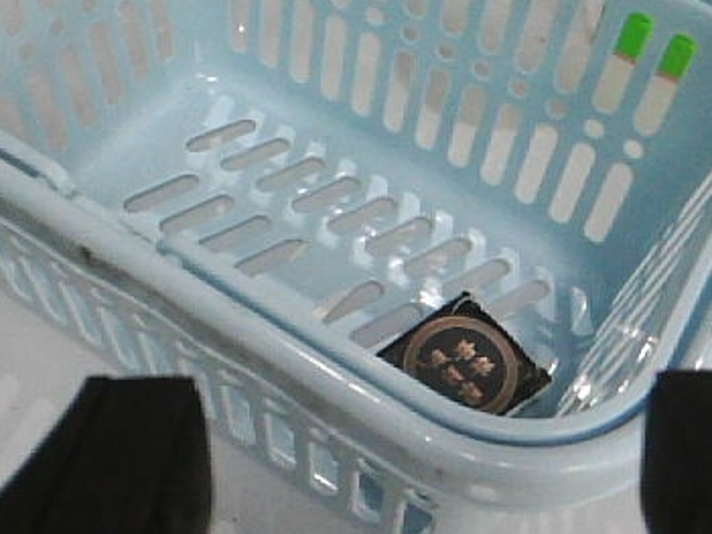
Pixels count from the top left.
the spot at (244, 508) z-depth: 16.6 inches
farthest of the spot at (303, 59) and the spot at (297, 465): The spot at (303, 59)
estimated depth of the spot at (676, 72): 15.2 inches
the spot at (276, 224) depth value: 19.2 inches
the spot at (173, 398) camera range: 4.2 inches
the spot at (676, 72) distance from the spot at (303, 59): 7.6 inches
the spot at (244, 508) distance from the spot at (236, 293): 7.2 inches
